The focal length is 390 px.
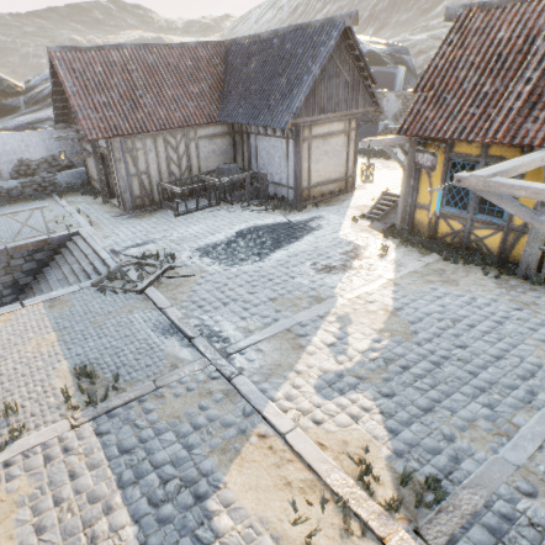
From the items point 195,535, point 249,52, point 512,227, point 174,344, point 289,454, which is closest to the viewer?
point 195,535

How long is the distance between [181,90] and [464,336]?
1396cm

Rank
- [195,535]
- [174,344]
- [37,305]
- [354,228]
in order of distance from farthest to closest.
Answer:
[354,228] → [37,305] → [174,344] → [195,535]

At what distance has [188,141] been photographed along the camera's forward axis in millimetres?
15669

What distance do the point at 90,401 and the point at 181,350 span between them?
1.91 metres

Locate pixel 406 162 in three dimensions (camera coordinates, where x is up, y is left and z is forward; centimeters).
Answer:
(303, -359, 1124)

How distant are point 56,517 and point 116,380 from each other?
239 cm

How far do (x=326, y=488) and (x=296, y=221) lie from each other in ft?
32.0

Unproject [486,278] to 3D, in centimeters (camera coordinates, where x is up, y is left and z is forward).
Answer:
(-12, -493, 984)

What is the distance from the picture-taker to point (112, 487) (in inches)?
195

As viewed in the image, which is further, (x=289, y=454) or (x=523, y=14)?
(x=523, y=14)

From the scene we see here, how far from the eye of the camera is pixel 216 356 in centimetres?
721

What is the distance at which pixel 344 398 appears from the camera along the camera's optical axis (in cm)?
639

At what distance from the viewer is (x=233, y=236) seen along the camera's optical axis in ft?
41.6

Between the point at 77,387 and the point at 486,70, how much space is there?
1144cm

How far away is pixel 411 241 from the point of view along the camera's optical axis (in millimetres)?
11526

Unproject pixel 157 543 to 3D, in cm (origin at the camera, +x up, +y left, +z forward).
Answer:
(-308, 133, 439)

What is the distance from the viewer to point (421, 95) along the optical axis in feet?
35.6

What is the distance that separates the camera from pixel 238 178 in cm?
1551

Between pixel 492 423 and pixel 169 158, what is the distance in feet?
44.9

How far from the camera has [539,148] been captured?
8.71m

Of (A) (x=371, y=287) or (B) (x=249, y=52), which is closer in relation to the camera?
(A) (x=371, y=287)

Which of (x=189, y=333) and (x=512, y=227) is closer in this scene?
(x=189, y=333)
